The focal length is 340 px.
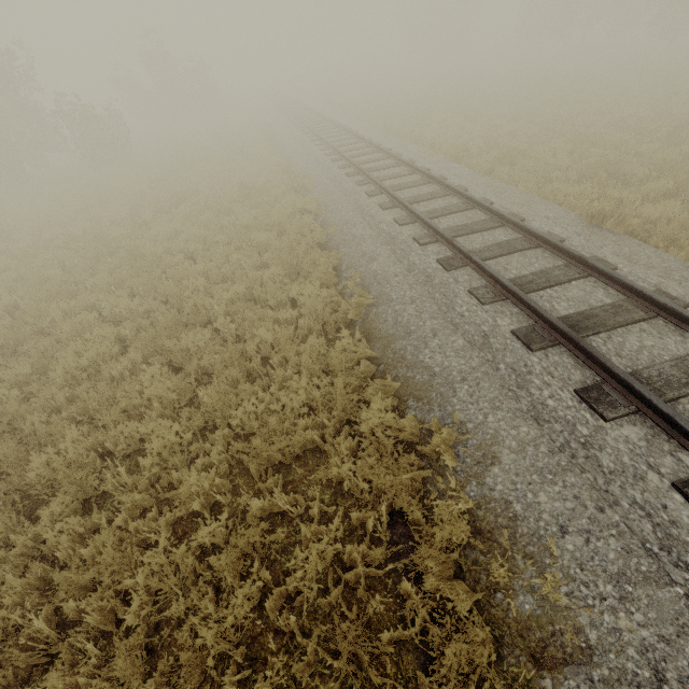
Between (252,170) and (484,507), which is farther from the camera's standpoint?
(252,170)

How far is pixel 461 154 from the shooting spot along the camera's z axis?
12.5 m

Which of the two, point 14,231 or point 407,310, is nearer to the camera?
point 407,310

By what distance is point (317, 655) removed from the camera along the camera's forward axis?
10.4ft

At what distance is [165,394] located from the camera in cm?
528

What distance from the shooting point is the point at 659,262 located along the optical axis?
615 centimetres

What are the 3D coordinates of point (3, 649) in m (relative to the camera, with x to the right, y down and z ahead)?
(-3.12, 2.79, 3.15)

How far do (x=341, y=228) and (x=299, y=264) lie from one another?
1915mm

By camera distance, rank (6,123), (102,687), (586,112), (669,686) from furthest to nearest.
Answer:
1. (6,123)
2. (586,112)
3. (102,687)
4. (669,686)

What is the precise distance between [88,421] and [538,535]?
6082 millimetres

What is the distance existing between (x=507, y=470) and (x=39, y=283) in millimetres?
11678

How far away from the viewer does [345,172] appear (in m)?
12.4

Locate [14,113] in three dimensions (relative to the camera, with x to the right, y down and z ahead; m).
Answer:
(-18.51, -12.96, 19.33)

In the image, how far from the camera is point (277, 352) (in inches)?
256

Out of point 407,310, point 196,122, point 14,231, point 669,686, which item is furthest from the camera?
point 196,122

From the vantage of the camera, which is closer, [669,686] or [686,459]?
[669,686]

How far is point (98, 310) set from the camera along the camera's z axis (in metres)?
8.63

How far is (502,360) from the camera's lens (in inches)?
188

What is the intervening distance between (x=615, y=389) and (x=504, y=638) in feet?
9.46

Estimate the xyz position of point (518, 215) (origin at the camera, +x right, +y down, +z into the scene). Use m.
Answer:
(3.96, -2.93, 7.84)

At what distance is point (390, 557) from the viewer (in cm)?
370
